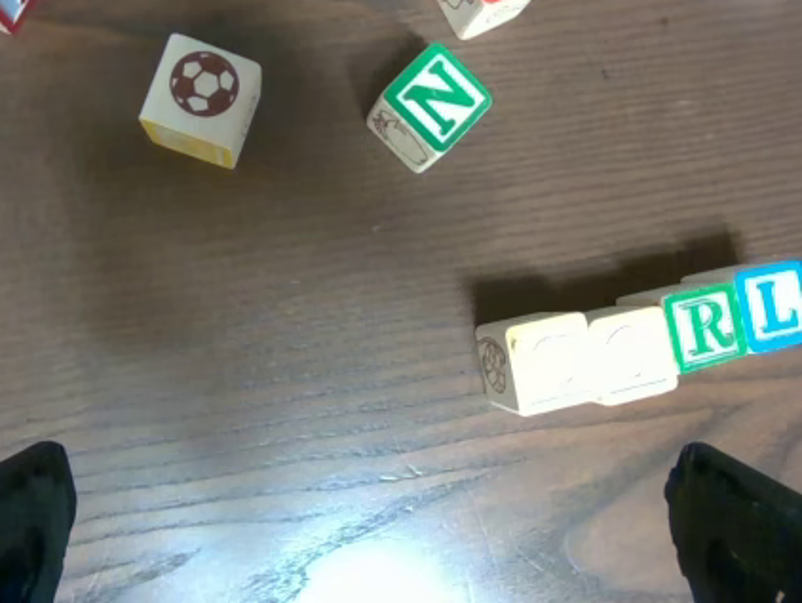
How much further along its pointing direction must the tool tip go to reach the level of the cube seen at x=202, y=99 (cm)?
12.5
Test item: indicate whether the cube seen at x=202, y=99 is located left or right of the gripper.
left
